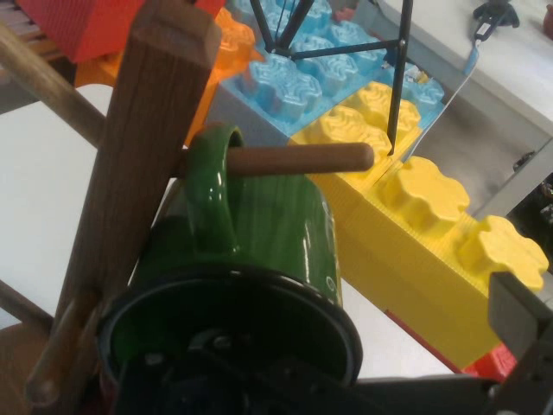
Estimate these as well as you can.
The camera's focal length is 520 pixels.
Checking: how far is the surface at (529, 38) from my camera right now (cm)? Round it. 148cm
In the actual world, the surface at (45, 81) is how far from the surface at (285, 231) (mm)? 88mm
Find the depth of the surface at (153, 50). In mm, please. 132mm
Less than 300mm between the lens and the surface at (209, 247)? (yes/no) Yes
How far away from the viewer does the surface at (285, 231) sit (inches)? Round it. 7in
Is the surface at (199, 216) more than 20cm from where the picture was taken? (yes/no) No
